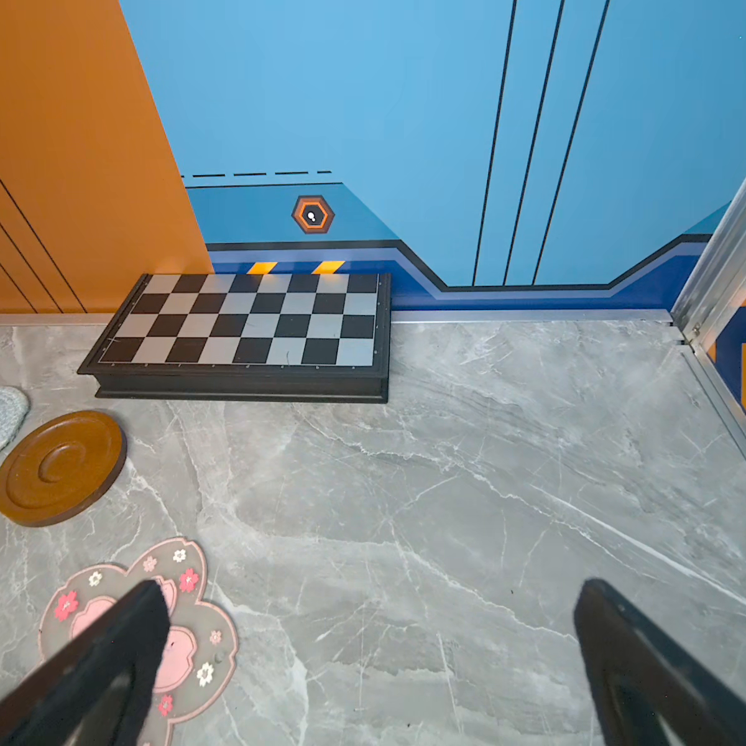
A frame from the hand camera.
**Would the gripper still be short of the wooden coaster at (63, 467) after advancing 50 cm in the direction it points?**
no

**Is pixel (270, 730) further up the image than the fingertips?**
No.

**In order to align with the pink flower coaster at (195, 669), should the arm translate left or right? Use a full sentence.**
The pink flower coaster at (195, 669) is positioned to the gripper's left.

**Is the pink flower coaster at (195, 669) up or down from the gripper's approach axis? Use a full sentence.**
In the tool frame, the vertical direction toward the pink flower coaster at (195, 669) is down.

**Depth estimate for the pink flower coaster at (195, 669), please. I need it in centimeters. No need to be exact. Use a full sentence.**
The pink flower coaster at (195, 669) has a depth from the camera of 29 cm.

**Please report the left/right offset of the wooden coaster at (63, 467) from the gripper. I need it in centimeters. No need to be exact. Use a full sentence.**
To line the gripper up with the wooden coaster at (63, 467), it needs to move 28 cm to the left.

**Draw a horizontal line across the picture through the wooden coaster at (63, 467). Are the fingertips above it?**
No.

